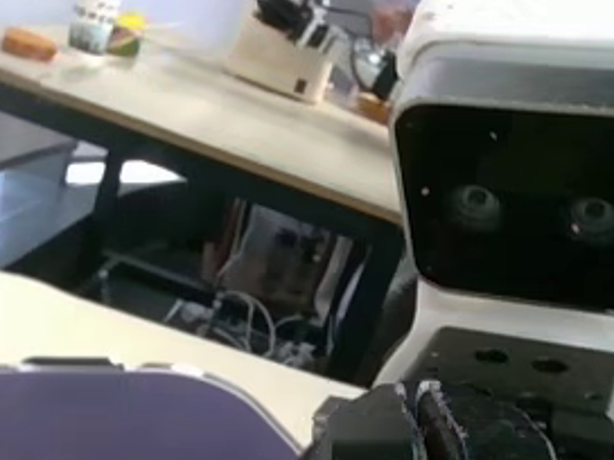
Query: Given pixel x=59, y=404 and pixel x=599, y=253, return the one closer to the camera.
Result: pixel x=599, y=253
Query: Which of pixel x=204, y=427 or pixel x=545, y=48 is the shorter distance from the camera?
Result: pixel x=545, y=48
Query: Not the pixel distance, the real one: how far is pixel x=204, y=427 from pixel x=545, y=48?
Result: approx. 313 mm
